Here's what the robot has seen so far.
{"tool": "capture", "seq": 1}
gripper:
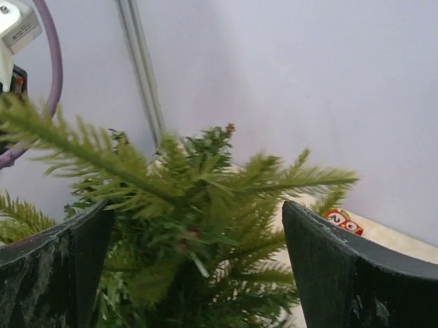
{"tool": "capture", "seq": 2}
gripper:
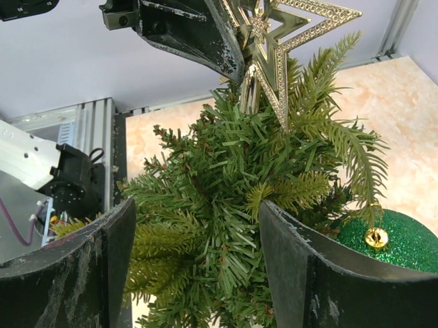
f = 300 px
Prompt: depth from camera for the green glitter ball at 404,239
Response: 17.3 centimeters

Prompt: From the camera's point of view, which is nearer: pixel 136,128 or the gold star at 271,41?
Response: The gold star at 271,41

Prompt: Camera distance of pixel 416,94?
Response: 65.9 centimeters

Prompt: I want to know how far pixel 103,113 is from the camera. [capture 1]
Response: 64.7 centimeters

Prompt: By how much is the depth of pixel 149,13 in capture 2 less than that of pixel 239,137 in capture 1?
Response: 46.9 centimeters

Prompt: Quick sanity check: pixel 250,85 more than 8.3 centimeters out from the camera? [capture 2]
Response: Yes

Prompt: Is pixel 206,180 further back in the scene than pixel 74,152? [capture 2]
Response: No

